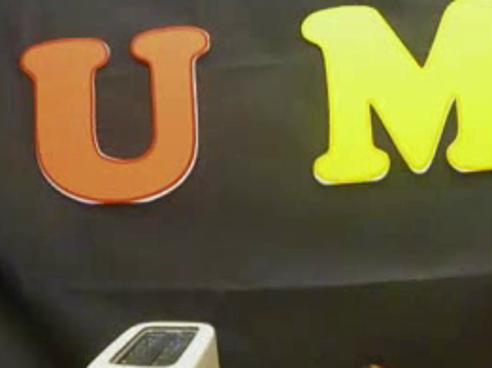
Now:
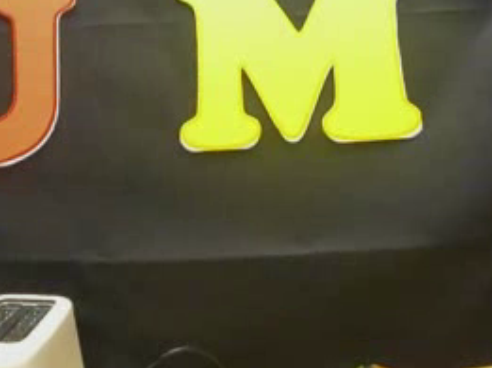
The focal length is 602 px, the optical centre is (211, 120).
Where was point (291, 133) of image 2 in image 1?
[418, 164]
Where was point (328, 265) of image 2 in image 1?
[456, 288]
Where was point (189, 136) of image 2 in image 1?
[322, 170]
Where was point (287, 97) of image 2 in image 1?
[413, 129]
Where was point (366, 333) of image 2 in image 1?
[490, 351]
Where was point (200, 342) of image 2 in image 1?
[334, 363]
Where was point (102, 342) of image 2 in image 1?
[242, 366]
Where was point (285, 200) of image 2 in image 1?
[412, 227]
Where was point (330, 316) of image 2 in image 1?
[457, 336]
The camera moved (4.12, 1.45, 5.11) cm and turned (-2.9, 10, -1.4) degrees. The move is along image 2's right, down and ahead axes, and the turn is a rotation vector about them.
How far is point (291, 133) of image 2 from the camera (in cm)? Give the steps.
In image 1: (418, 164)
Lens distortion: too large to triangulate
Estimated depth ≈ 83.8 cm
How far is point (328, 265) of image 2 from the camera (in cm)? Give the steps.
In image 1: (456, 288)
Lens distortion: too large to triangulate
Estimated depth ≈ 81.3 cm
